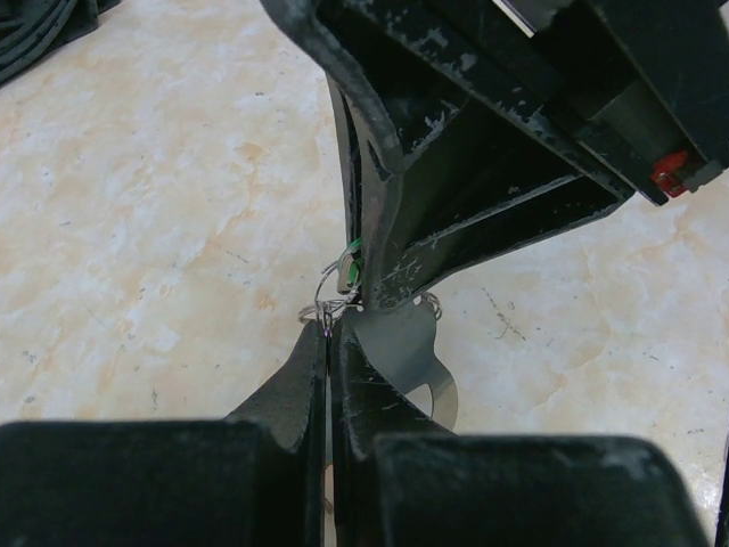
Point (294, 94) — depth? A rough figure will do.
In camera coordinates, point (294, 94) has a depth of 34 cm.
Now determine: point (477, 24) or point (546, 154), which is farther from the camera?
Comparing how far point (477, 24) and point (546, 154) are from the camera, the farther is point (546, 154).
Measure point (361, 292) to point (294, 94), straight line. A rough figure will do.
The real-world distance between point (361, 292) and point (294, 94) is approximately 24 cm.
In this picture, how far from the camera is point (635, 308)? A rough figure will do.
The depth of point (635, 308) is 23 cm.
Which is nearer to the camera, would you say: point (33, 291) or point (361, 292)?
Looking at point (33, 291) and point (361, 292), the camera sits closer to point (361, 292).
